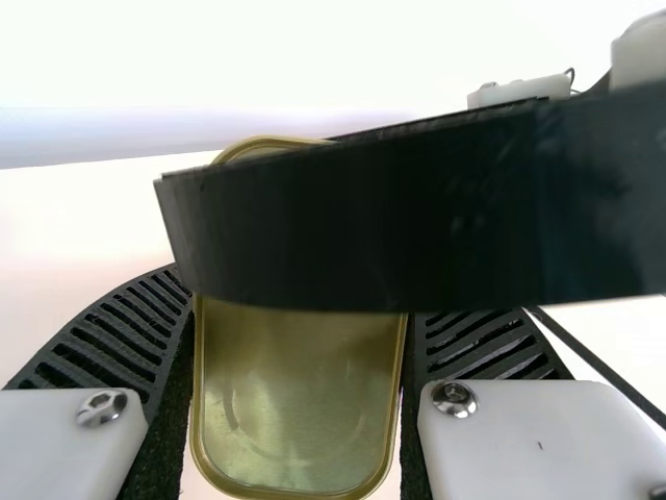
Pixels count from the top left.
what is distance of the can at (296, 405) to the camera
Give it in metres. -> 0.105 m.
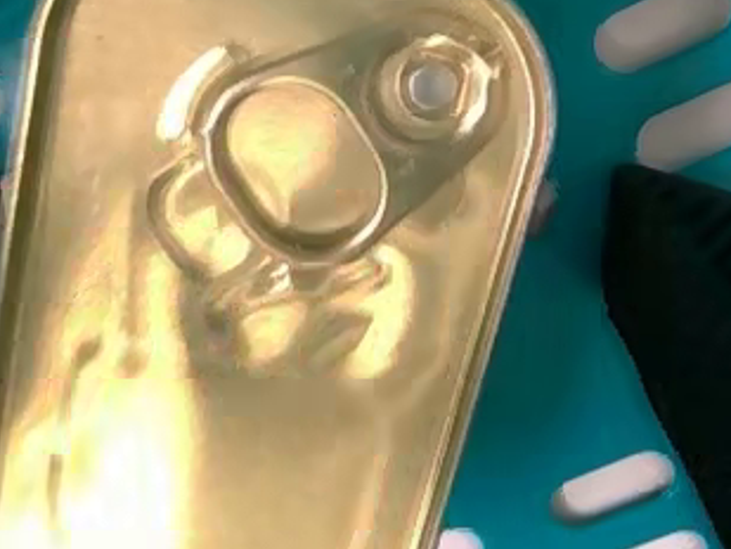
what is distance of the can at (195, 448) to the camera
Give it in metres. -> 0.113 m.
